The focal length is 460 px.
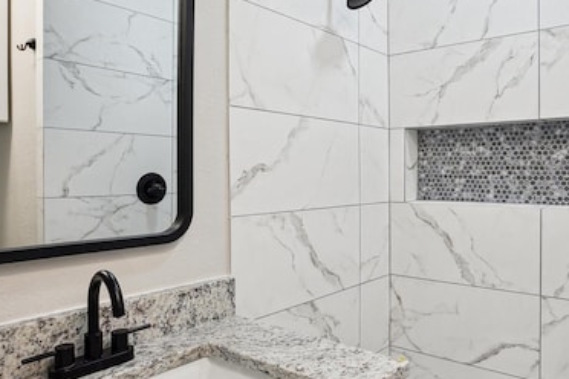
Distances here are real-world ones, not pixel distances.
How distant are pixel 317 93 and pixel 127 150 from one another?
0.71 m

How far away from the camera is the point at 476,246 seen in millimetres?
1691

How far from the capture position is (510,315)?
161 cm

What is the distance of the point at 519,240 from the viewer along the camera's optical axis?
1578 millimetres

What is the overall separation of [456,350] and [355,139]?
0.93 meters

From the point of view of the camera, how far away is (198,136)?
50.4 inches

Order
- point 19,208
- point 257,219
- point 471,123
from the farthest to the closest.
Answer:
point 471,123
point 257,219
point 19,208

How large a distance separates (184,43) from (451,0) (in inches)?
43.9

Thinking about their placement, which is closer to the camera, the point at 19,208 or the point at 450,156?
the point at 19,208

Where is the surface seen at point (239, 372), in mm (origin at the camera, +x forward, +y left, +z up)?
(1062, 91, -403)

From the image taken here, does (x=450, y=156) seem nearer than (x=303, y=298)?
No

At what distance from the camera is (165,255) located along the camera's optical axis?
1223 millimetres

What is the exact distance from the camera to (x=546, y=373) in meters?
1.53

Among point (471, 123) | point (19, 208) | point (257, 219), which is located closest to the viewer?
point (19, 208)

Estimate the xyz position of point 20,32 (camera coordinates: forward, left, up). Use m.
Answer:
(0.98, 0.50, 0.31)

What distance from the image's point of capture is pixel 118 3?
112cm

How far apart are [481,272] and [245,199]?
960 millimetres

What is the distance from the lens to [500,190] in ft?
5.66

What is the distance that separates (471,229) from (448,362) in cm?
55

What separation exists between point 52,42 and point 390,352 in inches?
66.3

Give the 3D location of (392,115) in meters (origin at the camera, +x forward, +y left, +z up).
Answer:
(1.95, -0.48, 0.32)

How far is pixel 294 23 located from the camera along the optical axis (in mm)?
1528

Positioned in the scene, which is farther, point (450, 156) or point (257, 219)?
point (450, 156)
